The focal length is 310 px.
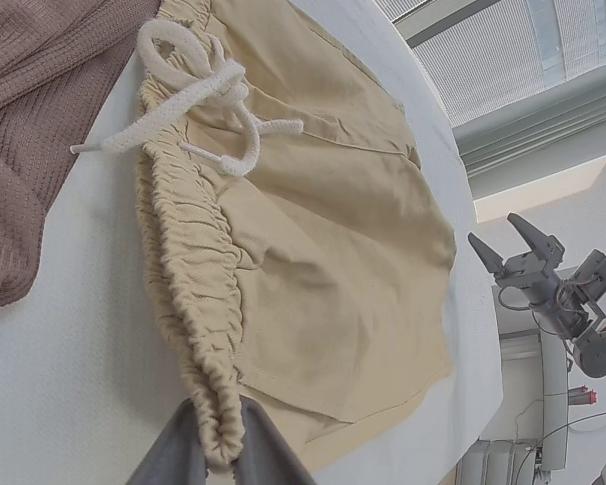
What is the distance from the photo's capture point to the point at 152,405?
10.8cm

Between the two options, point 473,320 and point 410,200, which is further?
point 473,320

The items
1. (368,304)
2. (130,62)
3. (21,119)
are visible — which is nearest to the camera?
(21,119)

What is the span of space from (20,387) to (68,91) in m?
0.12

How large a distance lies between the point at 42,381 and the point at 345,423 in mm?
185

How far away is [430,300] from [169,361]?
1.129 feet

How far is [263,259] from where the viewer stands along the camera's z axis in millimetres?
125

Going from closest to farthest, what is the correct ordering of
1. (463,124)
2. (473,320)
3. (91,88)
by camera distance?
(91,88) < (473,320) < (463,124)

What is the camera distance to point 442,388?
1.347 feet

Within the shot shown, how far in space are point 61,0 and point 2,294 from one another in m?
0.12

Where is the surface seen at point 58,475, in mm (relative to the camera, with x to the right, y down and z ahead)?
(-79, 85, 70)

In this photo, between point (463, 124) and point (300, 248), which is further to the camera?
point (463, 124)

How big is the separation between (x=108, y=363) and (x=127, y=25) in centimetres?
15.7

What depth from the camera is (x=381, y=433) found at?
0.25 meters

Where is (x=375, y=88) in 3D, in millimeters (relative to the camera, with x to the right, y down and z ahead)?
(115, -222, 439)

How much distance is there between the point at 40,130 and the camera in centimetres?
8.6

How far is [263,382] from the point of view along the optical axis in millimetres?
130

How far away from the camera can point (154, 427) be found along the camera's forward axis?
0.10 metres

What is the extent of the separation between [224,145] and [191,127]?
0.071 feet

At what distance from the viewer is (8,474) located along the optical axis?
0.06 metres

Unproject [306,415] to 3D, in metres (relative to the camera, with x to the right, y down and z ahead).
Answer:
(0.006, 0.093, 0.158)

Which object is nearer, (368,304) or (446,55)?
(368,304)

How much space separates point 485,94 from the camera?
63.61 inches
